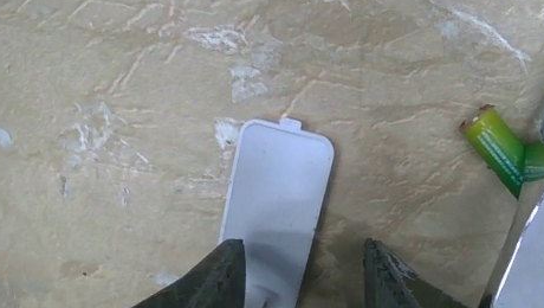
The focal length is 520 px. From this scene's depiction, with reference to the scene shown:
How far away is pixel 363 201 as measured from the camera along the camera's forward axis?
5.80 inches

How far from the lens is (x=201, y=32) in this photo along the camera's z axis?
0.483 ft

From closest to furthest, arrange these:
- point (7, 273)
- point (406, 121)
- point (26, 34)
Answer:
point (406, 121) < point (26, 34) < point (7, 273)

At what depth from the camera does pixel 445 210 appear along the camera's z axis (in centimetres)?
14.2

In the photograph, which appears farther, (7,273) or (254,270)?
(7,273)

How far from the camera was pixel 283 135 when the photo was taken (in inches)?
5.81

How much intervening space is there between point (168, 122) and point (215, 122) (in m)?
0.01

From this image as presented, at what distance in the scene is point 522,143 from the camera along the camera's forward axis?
4.99 inches

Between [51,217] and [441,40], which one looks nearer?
[441,40]

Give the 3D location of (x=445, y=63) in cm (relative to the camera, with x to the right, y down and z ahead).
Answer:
(4.6, -2.4, 13.3)

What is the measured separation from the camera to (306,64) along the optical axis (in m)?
0.14

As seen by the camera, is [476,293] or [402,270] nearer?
[402,270]

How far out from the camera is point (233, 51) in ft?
0.48

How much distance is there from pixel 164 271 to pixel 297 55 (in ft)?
0.27

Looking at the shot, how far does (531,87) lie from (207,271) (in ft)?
0.31

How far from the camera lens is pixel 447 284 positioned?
0.15 meters

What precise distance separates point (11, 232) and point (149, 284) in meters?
0.05

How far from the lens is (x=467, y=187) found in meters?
0.14

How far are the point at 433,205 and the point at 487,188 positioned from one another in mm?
16

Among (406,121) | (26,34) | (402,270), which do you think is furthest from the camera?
(26,34)

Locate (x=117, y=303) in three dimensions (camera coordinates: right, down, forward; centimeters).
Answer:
(-5.1, 5.0, 17.5)

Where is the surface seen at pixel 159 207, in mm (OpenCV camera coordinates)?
(-35, 17, 163)

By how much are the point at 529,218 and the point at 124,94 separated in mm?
116
